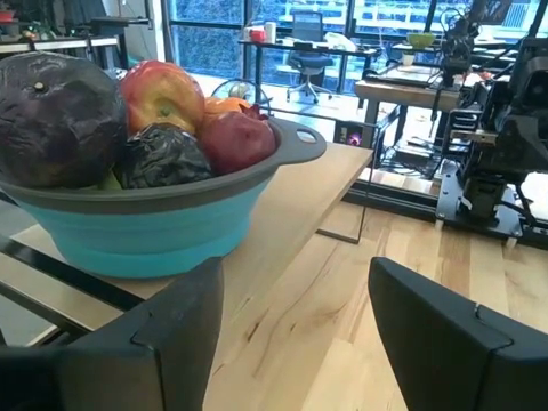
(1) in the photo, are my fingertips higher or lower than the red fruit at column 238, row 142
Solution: lower
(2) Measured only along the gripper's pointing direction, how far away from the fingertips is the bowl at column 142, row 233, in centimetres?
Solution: 8.7
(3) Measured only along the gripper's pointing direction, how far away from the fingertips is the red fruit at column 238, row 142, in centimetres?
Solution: 12.3
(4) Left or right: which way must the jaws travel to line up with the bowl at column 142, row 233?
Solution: left
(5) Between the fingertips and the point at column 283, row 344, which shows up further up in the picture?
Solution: the fingertips
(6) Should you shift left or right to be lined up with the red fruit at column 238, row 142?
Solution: left
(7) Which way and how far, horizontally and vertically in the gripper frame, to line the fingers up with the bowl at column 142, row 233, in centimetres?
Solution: left by 7.9 / down by 2.5
